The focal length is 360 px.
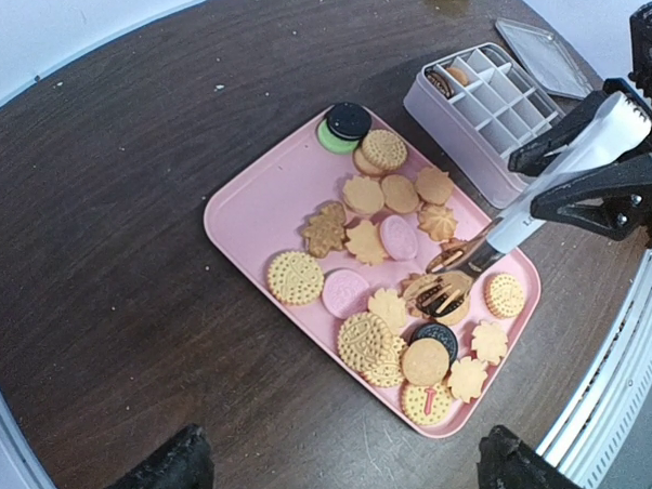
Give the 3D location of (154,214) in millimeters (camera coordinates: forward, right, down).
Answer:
(313, -159, -29)

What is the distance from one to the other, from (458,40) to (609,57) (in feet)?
1.38

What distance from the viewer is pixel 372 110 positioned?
15.77 inches

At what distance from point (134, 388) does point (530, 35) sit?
834 millimetres

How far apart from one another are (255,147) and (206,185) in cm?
6.4

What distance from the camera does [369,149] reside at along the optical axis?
35.3cm

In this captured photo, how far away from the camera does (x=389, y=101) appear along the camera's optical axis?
1.353ft

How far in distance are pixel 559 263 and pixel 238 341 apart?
374mm

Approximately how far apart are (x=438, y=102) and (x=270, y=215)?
0.22 meters

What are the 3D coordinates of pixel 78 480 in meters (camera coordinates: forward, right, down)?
(0.218, -0.217, 0.199)

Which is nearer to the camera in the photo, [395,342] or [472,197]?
[395,342]

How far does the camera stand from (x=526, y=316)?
1.112ft

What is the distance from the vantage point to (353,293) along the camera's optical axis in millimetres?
314

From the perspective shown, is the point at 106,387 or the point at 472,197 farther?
the point at 472,197

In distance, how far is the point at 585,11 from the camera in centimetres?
54.8

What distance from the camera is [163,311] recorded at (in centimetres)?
28.6

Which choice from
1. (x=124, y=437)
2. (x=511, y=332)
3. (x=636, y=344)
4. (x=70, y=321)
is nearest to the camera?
(x=124, y=437)

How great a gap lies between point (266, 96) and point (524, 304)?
0.36 meters

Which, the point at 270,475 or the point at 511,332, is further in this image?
the point at 511,332

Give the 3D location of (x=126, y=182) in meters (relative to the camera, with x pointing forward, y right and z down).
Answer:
(0.318, -0.195, -0.062)

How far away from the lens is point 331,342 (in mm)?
300

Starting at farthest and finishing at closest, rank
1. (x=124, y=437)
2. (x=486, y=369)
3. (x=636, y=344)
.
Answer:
(x=636, y=344), (x=486, y=369), (x=124, y=437)

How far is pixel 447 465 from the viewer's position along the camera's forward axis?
0.28 metres
